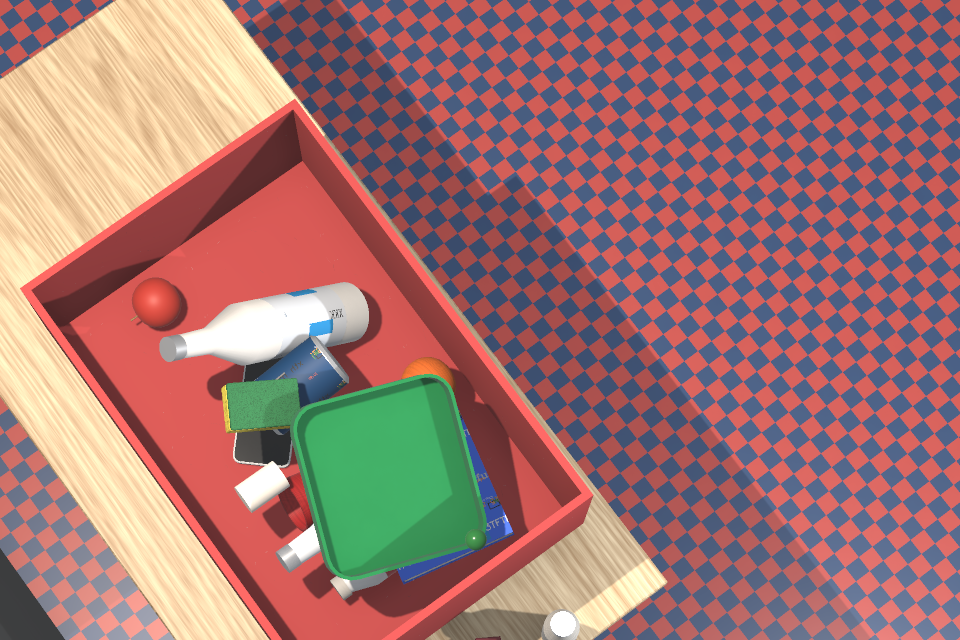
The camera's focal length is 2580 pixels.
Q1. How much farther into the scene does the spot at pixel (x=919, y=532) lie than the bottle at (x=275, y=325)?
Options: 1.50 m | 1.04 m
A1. 1.04 m

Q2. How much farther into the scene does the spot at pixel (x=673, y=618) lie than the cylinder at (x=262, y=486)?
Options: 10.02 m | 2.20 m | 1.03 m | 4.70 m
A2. 1.03 m

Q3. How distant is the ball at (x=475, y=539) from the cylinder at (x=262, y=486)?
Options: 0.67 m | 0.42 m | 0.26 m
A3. 0.26 m

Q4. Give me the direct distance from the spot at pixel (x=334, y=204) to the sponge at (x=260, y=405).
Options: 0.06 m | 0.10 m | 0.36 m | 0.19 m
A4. 0.36 m

